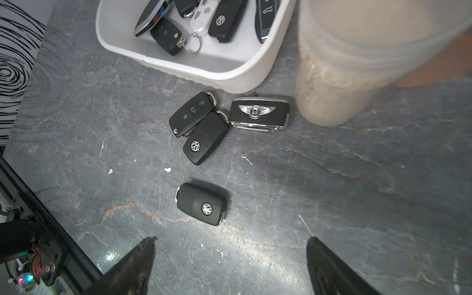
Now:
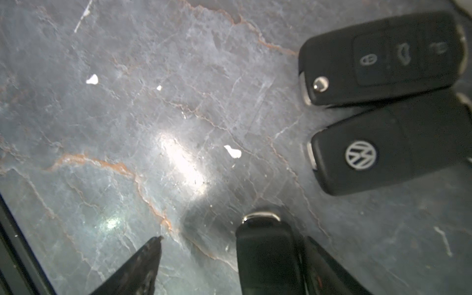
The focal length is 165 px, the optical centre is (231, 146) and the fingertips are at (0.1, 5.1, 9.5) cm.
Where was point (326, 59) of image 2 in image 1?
[174, 122]
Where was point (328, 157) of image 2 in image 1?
[187, 152]
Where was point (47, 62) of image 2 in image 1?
[92, 174]
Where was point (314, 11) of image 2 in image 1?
[175, 106]
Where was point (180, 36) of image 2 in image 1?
[136, 137]
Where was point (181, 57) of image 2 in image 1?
[139, 144]
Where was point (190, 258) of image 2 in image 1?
[167, 228]
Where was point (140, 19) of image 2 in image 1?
[122, 138]
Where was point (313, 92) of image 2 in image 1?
[175, 134]
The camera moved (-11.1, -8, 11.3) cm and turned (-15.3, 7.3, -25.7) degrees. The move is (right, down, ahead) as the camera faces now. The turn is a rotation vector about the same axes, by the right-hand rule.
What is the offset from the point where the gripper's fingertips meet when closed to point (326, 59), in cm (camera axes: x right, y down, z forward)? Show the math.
In image 1: (174, 122)
Lens distortion: small
Without the rotation = (174, 122) rotated by (15.3, -7.3, 25.7) degrees = (172, 41)
Disparity in x = 172 - 326 = -154 px
Pixels from centre = 172 - 231 = -59 px
Depth = (focal length * move right - pixels from centre * move ahead) / disparity = (165 * (-11.1) - (-59) * 11.3) / (-154) = (-1831.5 - (-666.7)) / (-154) = -1164.8 / (-154) = 7.6 cm
Right of the camera ~ 4.4 cm
Down from the camera ~ -3.7 cm
Offset = (right, down, depth) - fingertips = (4.4, -3.7, 7.6) - (0.1, 5.1, 9.5) = (4.3, -8.8, -1.9) cm
Between the fingers? no
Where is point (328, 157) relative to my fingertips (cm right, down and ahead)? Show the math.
In image 1: (187, 152)
Lens distortion: small
Without the rotation = (187, 152) rotated by (15.3, -7.3, 25.7) degrees = (174, 81)
Disparity in x = 174 - 328 = -154 px
Pixels from centre = 174 - 231 = -57 px
Depth = (focal length * move right - pixels from centre * move ahead) / disparity = (165 * (-11.1) - (-57) * 11.3) / (-154) = (-1831.5 - (-644.1)) / (-154) = -1187.4 / (-154) = 7.7 cm
Right of the camera = (x - centre x) * depth / focal length = (328 - 231) * 7.7 / 165 = 4.5 cm
Down from the camera = (y - centre y) * depth / focal length = (157 - 146) * 7.7 / 165 = 0.5 cm
Offset = (right, down, depth) - fingertips = (4.5, 0.5, 7.7) - (0.1, 5.1, 9.5) = (4.4, -4.6, -1.8) cm
Between the fingers? no
